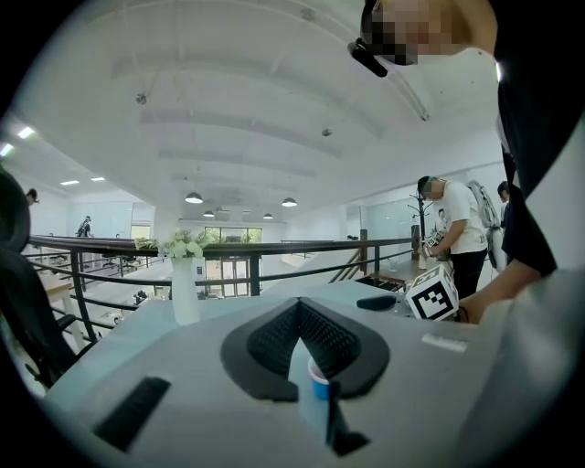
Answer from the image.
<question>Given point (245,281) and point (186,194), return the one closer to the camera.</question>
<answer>point (245,281)</answer>
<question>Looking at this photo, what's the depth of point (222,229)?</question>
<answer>18.6 feet</answer>
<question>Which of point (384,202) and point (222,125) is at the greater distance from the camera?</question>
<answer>point (384,202)</answer>
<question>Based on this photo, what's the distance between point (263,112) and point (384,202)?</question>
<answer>16.0 feet</answer>
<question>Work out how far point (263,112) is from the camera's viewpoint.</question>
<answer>8.1 feet</answer>
